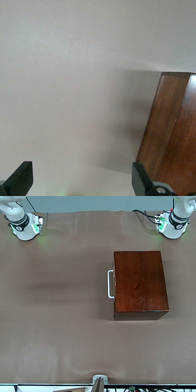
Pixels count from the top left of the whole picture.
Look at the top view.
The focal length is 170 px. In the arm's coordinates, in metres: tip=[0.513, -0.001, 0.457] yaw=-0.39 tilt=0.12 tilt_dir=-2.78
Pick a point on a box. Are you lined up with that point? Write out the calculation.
Box: pixel (187, 140)
Going straight down, the gripper lands at: (100, 102)
Gap right in the image ≈ 0.216 m
Gap up in the image ≈ -0.063 m
Image right, in the arm's axes = (cos(yaw), sin(yaw)) = (cos(-0.39), sin(-0.39)) = (0.925, -0.380)
Image up, in the arm's axes = (-sin(yaw), cos(yaw)) = (0.380, 0.925)
Move = gap right · image right + gap up · image up = 0.216 · (0.925, -0.380) + (-0.063) · (0.380, 0.925) = (0.176, -0.140) m
Target = tip + move = (0.513, -0.001) + (0.176, -0.140) = (0.689, -0.141) m
Distance to move = √(0.176² + (-0.140)²) = 0.225 m
Lined up (within 0.02 m)? 0.225 ≥ 0.02, so no
